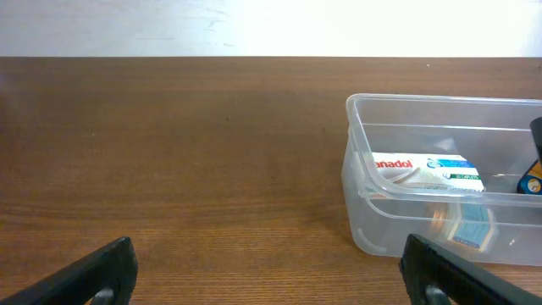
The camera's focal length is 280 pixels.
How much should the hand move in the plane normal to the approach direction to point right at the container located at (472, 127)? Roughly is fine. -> right 22 cm, down 4 cm
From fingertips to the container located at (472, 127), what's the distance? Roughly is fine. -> 31 cm
